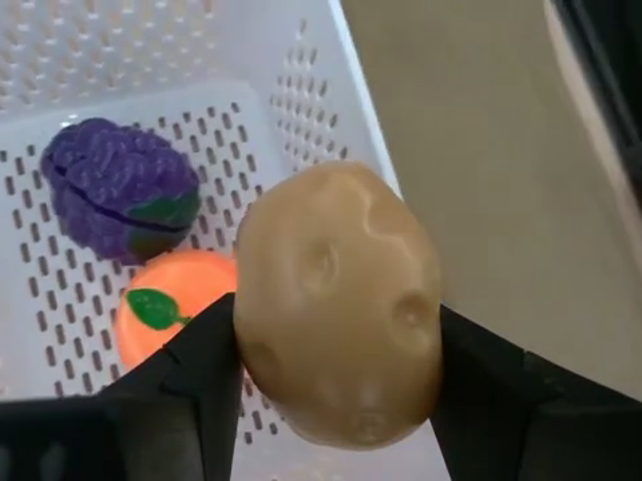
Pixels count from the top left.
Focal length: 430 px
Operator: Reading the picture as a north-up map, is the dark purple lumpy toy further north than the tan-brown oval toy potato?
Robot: yes
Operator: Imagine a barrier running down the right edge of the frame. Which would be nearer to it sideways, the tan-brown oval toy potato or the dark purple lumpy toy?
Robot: the tan-brown oval toy potato
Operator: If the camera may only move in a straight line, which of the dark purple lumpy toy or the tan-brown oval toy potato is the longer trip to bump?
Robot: the dark purple lumpy toy
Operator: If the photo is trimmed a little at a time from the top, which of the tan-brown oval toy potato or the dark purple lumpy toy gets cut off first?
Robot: the dark purple lumpy toy
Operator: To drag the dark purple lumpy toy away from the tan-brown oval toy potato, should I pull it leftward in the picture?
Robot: yes
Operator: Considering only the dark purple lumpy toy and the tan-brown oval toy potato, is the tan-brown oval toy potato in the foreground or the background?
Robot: the foreground
